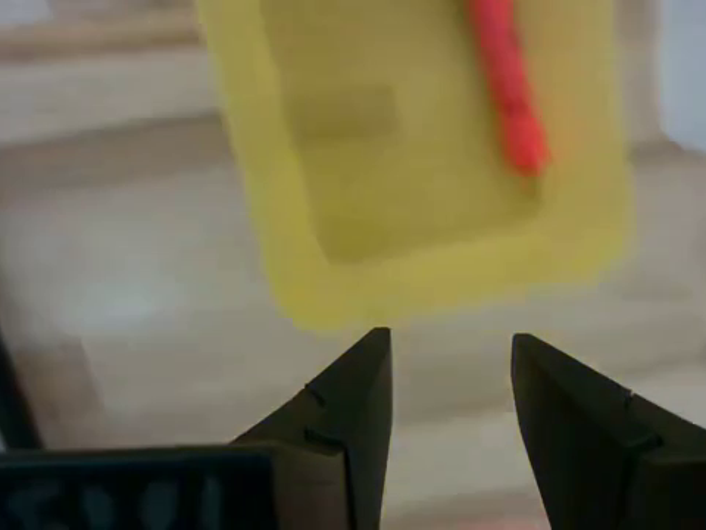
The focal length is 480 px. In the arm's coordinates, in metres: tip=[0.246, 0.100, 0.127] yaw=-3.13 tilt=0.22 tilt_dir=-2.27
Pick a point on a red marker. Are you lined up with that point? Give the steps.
Red marker: pixel (516, 115)
Spot straight below the gripper: (400, 262)
Error right in the picture ≈ 0.049 m
Error up in the picture ≈ 0.066 m
Picture right, in the arm's axes = (cos(yaw), sin(yaw)) = (cos(-3.13), sin(-3.13)) = (-1.000, -0.012)
Picture up, in the arm's axes = (-sin(yaw), cos(yaw)) = (0.012, -1.000)
Move = error right · picture right + error up · picture up = 0.049 · (-1.000, -0.012) + 0.066 · (0.012, -1.000) = (-0.048, -0.067) m
New position = tip + move = (0.246, 0.100) + (-0.048, -0.067) = (0.198, 0.033) m
Length of the move = √((-0.048)² + (-0.067)²) = 0.082 m
Lined up (within 0.02 m)? 0.082 ≥ 0.02, so no
